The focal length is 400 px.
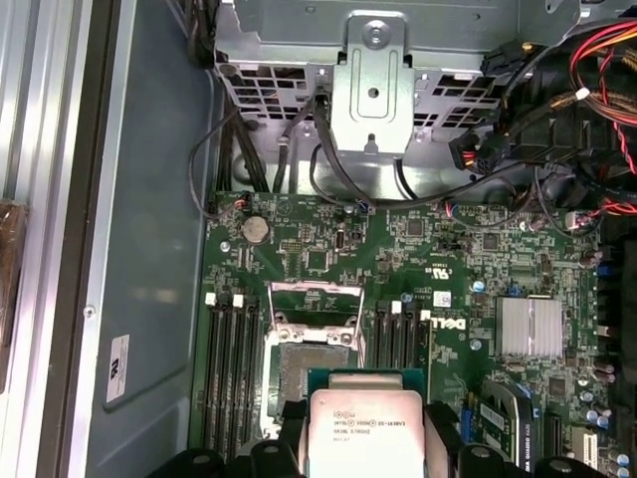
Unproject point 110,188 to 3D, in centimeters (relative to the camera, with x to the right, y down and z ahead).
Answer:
(-8.5, -2.3, 16.0)

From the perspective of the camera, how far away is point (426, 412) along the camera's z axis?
0.457 feet

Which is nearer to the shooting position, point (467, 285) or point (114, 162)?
point (114, 162)

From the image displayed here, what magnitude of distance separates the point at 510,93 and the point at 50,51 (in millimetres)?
379

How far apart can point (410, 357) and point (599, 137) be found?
7.38 inches

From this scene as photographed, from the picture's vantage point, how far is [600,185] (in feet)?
0.793

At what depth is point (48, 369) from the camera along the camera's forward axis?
152 mm

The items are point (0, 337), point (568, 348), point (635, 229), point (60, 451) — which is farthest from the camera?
point (0, 337)

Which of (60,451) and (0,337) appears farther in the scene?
(0,337)

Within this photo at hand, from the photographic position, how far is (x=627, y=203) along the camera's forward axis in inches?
10.18

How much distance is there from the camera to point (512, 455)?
8.74 inches

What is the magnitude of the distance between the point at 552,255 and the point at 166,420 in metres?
0.304

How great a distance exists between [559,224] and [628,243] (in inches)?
1.80

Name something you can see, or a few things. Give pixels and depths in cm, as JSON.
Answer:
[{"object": "cpu cover", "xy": [315, 333], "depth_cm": 29.1}]

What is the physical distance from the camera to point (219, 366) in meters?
0.297

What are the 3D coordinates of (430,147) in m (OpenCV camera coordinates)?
(0.092, -0.079, 0.322)

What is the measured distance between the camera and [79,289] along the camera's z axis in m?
0.155

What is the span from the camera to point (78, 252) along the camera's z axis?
0.156 m
